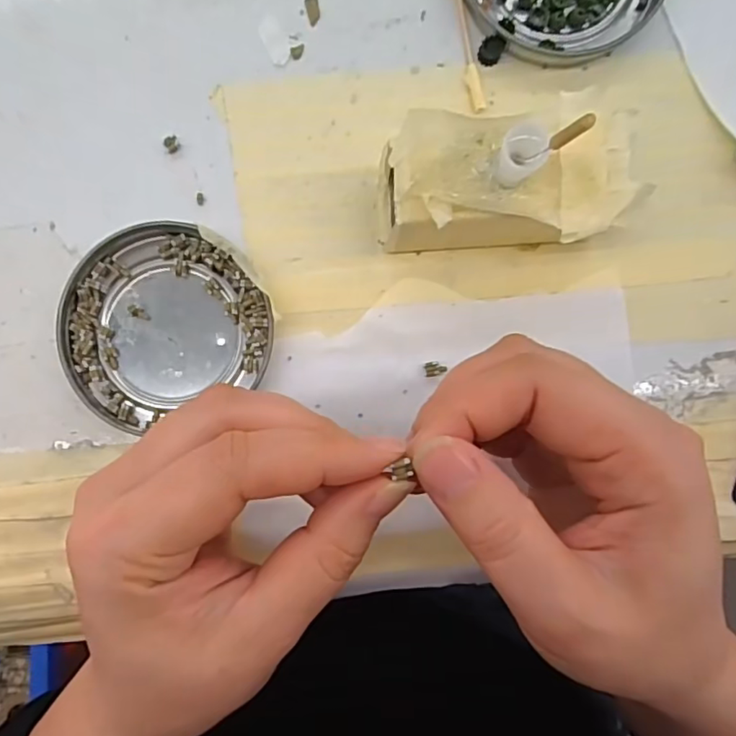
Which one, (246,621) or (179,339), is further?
(179,339)

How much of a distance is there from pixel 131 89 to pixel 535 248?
17.0 cm

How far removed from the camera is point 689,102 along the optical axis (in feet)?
0.792

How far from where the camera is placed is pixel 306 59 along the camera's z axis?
0.238 m

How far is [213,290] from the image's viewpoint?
0.224 meters

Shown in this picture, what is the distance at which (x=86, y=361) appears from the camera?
21.6cm

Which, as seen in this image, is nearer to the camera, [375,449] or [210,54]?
[375,449]

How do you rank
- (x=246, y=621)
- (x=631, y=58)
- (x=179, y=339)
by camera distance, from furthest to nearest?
(x=631, y=58) > (x=179, y=339) > (x=246, y=621)

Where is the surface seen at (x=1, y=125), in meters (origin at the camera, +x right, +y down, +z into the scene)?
(-0.147, -0.095, 0.231)

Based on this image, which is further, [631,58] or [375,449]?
[631,58]

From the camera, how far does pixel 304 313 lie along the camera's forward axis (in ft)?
0.743

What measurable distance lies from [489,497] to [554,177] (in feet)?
0.380

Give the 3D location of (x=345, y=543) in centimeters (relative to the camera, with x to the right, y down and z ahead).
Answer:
(-0.6, 4.7, 14.8)

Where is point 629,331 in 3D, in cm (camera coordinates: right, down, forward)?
(10.0, -1.2, 23.3)

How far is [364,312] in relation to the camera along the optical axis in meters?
0.228

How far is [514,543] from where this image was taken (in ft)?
0.461

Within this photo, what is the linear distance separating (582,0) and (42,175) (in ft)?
0.725

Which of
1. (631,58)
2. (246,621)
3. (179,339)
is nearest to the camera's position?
(246,621)

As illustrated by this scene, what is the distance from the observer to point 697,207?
0.782 ft

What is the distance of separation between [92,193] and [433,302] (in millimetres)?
141

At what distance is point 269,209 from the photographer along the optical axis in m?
0.232

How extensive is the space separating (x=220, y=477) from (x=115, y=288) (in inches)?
4.97

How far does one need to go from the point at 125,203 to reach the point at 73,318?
49mm
